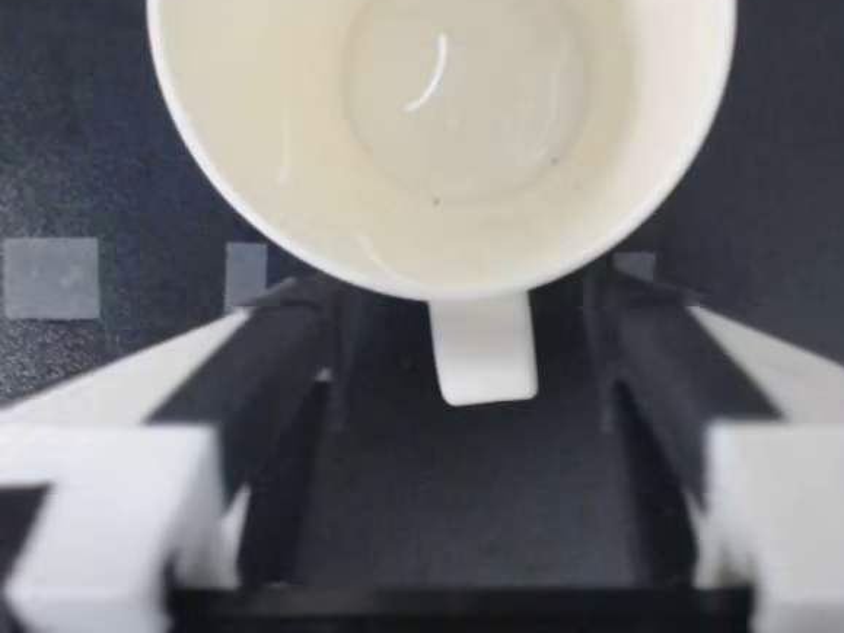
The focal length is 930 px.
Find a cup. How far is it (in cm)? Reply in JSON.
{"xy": [445, 115], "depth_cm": 21.1}
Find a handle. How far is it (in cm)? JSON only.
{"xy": [484, 337], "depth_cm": 14.4}
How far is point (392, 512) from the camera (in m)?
0.224
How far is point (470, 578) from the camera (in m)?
0.225
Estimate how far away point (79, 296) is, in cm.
21.9
